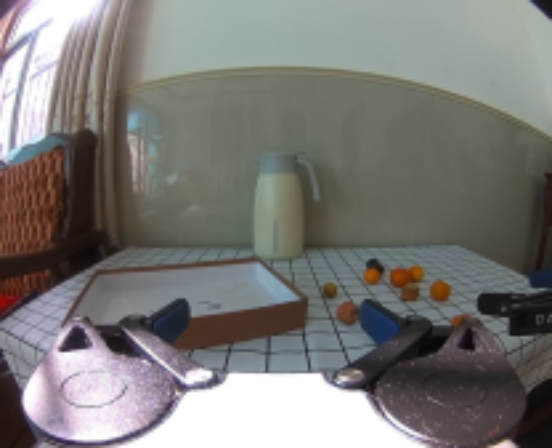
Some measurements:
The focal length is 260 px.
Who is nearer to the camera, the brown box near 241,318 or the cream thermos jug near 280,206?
the brown box
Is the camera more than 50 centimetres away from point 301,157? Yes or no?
yes
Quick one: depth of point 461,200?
~75.4 centimetres
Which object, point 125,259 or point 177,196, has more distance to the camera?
point 177,196
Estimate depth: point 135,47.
~66.2 centimetres
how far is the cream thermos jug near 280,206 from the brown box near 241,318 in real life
~36.9 centimetres
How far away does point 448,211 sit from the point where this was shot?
~76.3 centimetres
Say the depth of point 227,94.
~70.0 centimetres
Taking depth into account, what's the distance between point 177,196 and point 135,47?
~63.4 centimetres
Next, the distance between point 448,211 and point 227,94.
~83.6 centimetres
